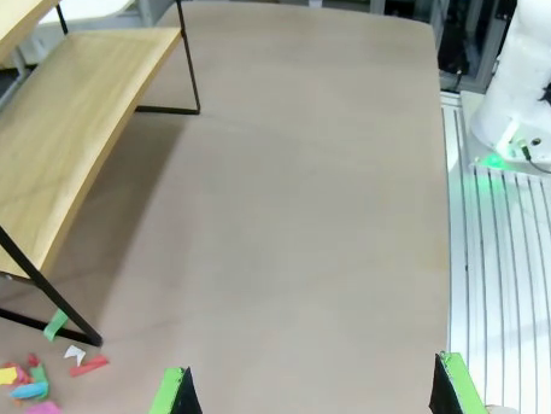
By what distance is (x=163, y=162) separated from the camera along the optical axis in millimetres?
644

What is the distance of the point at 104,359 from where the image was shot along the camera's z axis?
459 mm

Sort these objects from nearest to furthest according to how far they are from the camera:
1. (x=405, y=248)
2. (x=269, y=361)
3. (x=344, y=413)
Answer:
(x=344, y=413) < (x=269, y=361) < (x=405, y=248)

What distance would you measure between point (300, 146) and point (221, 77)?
0.748ft

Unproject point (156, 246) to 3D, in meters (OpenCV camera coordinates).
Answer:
(-0.155, 0.050, 0.553)

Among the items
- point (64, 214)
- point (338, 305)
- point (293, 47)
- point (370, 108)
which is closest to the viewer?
point (64, 214)

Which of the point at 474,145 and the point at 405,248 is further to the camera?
the point at 474,145

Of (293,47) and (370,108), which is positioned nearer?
(370,108)

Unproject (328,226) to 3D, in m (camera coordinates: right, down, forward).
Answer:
(0.069, 0.025, 0.564)

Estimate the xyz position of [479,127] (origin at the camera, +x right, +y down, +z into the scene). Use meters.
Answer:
(0.430, -0.175, 0.853)

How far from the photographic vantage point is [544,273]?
667 millimetres

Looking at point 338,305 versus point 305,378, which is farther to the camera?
point 338,305

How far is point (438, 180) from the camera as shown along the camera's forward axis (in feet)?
1.992

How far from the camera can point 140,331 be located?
481mm

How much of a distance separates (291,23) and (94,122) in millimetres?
571

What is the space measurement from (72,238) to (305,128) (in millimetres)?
384

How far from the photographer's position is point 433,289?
19.80 inches

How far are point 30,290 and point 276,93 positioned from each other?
496 mm

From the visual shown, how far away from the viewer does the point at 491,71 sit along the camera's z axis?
197.1 cm

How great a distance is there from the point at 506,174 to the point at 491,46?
1410mm

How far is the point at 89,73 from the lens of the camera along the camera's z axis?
528 mm

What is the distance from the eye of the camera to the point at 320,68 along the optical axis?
78.1 centimetres

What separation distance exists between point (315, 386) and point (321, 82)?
1.699 ft
